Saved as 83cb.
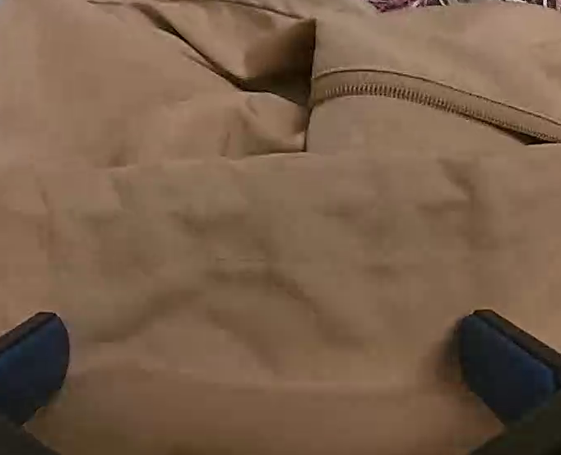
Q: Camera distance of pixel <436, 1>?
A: 26.3 centimetres
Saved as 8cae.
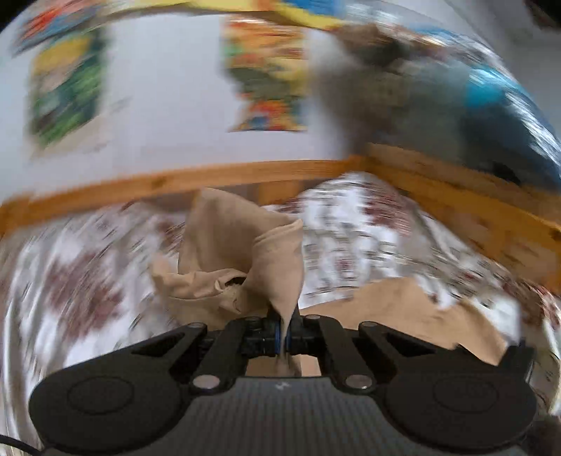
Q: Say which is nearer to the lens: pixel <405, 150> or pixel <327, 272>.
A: pixel <327, 272>
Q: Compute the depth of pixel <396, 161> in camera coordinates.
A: 72.7 centimetres
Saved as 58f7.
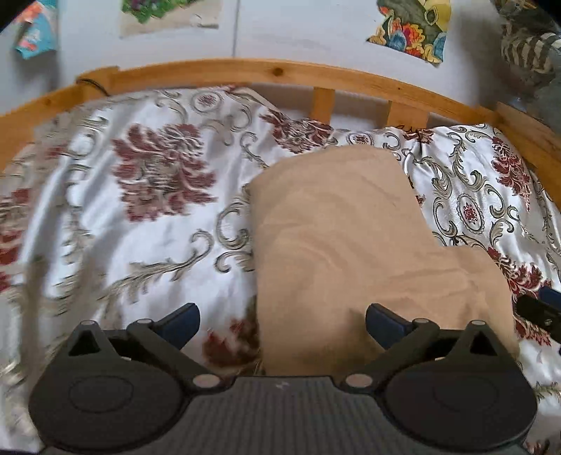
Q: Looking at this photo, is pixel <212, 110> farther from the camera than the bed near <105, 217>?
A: yes
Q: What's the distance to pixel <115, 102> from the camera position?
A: 32.6 centimetres
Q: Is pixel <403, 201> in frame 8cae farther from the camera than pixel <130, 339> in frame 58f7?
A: yes
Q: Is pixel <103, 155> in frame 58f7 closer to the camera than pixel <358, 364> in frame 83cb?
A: no
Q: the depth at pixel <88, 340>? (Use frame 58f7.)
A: 7.2 centimetres
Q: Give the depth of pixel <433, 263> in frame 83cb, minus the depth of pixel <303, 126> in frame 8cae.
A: -61.7 centimetres
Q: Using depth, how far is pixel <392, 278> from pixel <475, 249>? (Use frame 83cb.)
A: 2.1 centimetres
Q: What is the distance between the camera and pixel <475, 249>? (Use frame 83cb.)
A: 13.9 centimetres
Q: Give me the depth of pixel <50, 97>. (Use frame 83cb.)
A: 20.4 centimetres
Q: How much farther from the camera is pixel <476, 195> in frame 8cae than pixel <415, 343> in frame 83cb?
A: 35.6 centimetres
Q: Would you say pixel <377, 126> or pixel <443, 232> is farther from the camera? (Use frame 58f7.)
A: pixel <377, 126>
